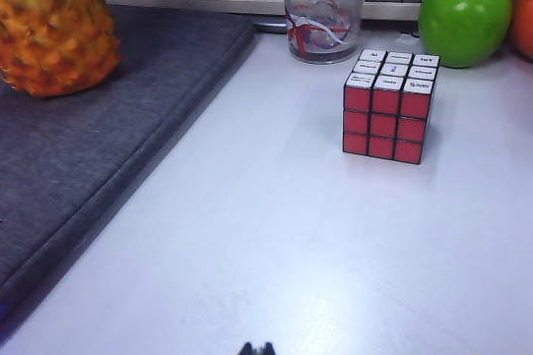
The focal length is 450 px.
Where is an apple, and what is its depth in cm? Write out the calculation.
Position in the image: (465, 11)
Endpoints: (419, 22), (509, 22)
Size in the image = 509 - 419 = 90 px
True size: about 7.7 cm
Distance from the camera = focal length * true size / size in the image = 450 * 7.7 / 90 = 38.5 cm
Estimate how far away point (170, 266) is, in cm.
25.9
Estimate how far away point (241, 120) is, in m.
0.376
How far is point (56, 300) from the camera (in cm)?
24.4
